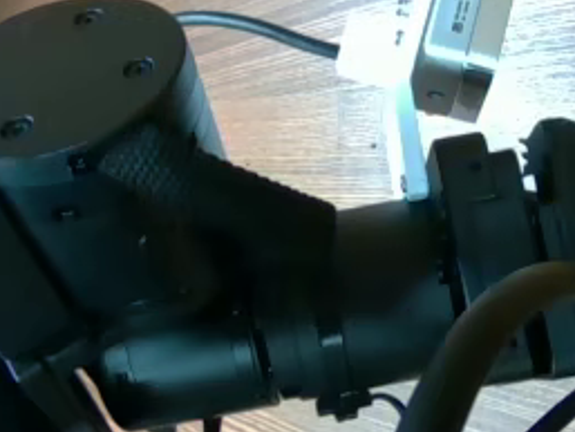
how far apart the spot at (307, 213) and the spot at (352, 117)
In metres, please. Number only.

0.260

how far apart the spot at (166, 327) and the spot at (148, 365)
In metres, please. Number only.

0.013

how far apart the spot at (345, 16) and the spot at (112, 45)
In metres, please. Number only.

0.295

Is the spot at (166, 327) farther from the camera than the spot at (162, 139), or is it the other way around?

spot at (166, 327)

